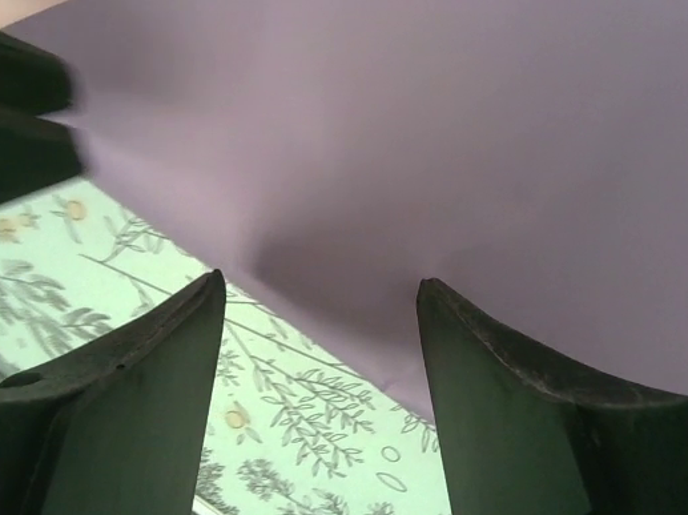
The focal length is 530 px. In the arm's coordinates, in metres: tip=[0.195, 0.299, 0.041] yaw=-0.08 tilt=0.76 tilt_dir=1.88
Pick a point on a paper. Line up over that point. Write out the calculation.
Paper: at (357, 103)
Going straight down, the gripper lands at: (349, 265)
Error right in the picture ≈ 0.003 m
Error up in the picture ≈ 0.052 m
Picture right, in the arm's axes = (cos(yaw), sin(yaw)) = (cos(-0.08), sin(-0.08)) = (0.997, -0.080)
Picture up, in the arm's axes = (-sin(yaw), cos(yaw)) = (0.080, 0.997)
Move = error right · picture right + error up · picture up = 0.003 · (0.997, -0.080) + 0.052 · (0.080, 0.997) = (0.007, 0.052) m
New position = tip + move = (0.195, 0.299) + (0.007, 0.052) = (0.202, 0.351) m
Length of the move = √(0.007² + 0.052²) = 0.052 m
Lined up before the move (within 0.02 m)? 0.052 ≥ 0.02, so no
